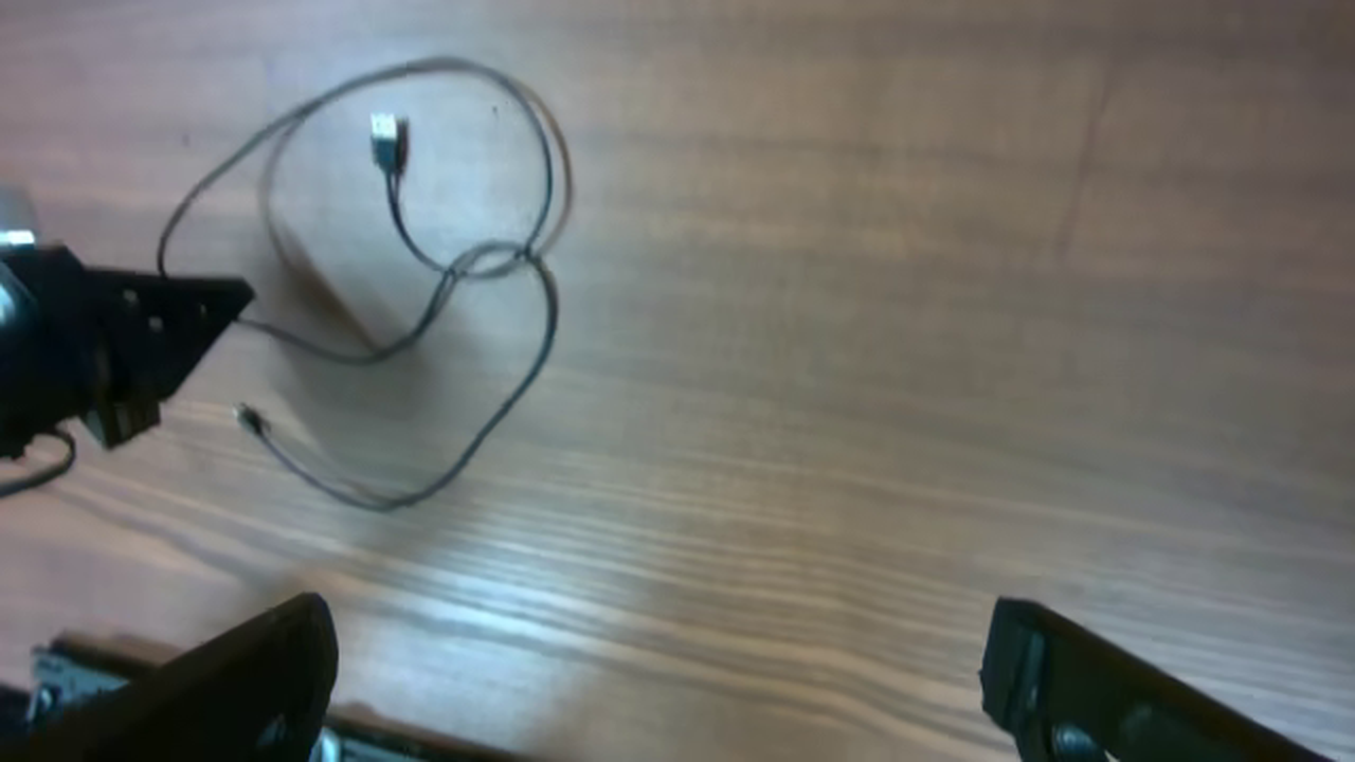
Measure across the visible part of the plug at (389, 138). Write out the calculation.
Real span ≈ 3.7 cm
Edge pixels: (389, 115), (389, 176)
Span in pixels = 176 - 115 = 61 px
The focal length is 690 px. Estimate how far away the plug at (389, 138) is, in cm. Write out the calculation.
Distance from the camera = focal length × real span / span in pixels = 690 × 3.7 / 61 = 41.9 cm
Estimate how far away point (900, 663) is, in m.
0.378
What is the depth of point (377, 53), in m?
0.417
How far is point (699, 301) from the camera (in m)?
0.384
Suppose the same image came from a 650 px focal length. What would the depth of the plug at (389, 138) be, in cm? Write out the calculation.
Distance from the camera = focal length × real span / span in pixels = 650 × 3.7 / 61 = 39.4 cm
